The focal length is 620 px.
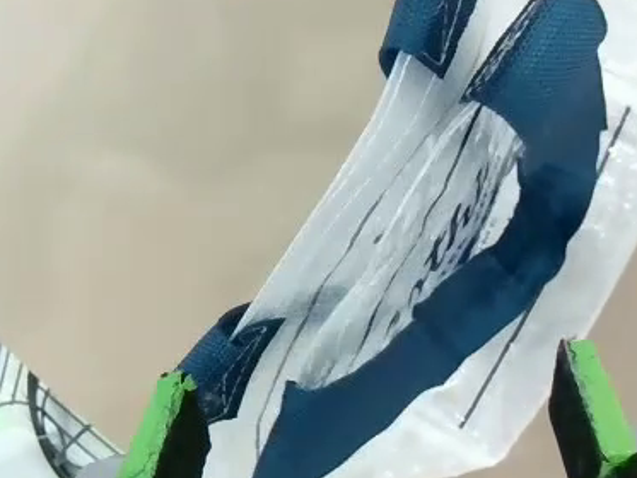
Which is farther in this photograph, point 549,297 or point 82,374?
point 82,374

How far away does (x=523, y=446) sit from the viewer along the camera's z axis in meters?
0.351

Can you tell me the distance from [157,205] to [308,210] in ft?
0.407

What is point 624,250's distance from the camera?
13.19 inches

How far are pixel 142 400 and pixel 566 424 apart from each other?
394mm

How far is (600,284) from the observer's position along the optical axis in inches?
13.36

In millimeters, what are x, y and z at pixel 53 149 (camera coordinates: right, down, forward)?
(-230, -79, 506)

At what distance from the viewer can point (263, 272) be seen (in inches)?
16.79

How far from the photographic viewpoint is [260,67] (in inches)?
17.21

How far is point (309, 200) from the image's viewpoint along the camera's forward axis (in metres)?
0.418

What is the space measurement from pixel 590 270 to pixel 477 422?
113 mm

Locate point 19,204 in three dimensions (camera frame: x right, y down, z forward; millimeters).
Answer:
(-269, -32, 517)

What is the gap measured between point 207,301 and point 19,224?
0.695 ft

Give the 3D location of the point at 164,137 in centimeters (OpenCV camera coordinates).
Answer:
(-11.8, -7.9, 46.6)

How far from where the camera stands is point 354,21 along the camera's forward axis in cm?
41.2

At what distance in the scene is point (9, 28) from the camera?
1.732 feet

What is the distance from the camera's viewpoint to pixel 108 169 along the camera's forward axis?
483mm

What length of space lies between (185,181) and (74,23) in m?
0.192

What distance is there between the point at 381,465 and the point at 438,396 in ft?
0.190

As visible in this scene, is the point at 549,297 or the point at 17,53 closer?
the point at 549,297
